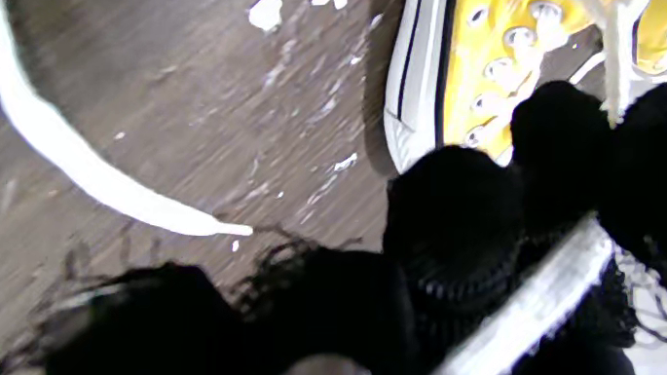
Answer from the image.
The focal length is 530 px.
<question>How far away does the point at (334, 187) sit from the point where this was shot? (Unit: inches) No need to be exact.</question>
<answer>11</answer>
<question>how far apart the point at (334, 187) and the point at (145, 195)
(Unit: inches) No need to be exact.</question>
<answer>4</answer>
<question>So is the point at (5, 94) further from the camera than 9.5 in, would you say? (Y/N)</question>
<answer>N</answer>
<question>The point at (203, 215) — depth? (Unit: inches) No need to be exact.</question>
<answer>8</answer>
